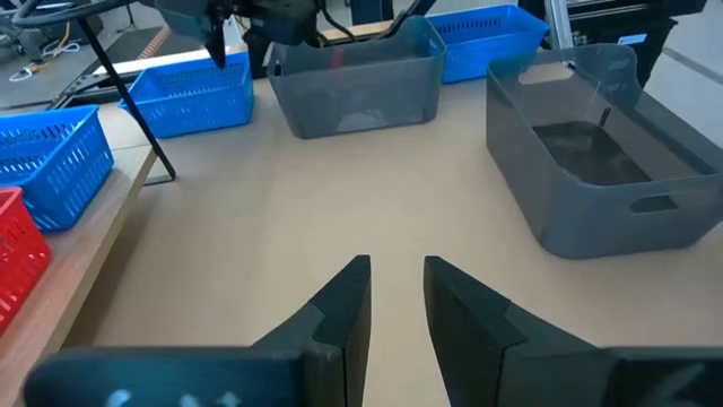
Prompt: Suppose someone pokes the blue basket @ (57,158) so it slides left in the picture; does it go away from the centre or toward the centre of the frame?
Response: away from the centre

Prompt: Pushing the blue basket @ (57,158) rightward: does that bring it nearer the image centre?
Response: yes

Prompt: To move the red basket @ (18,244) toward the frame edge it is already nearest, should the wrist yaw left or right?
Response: right

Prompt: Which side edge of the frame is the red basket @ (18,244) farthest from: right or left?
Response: right

